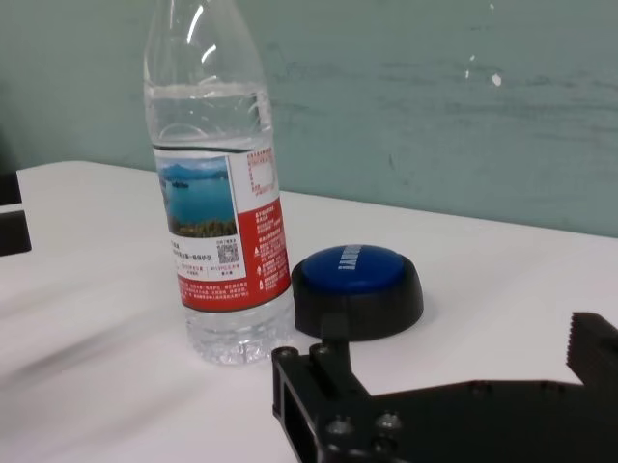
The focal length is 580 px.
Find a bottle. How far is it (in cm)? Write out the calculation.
Position in the image: (209, 120)
Edges: (161, 186), (276, 173)
Size in the image = √((276 - 161)² + (186 - 173)²) = 116 px
Actual size ≈ 5.9 cm
Distance = focal length · actual size / size in the image = 580 · 5.9 / 116 = 29.5 cm
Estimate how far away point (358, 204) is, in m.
0.609
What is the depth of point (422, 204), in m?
0.573
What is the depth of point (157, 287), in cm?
44.2
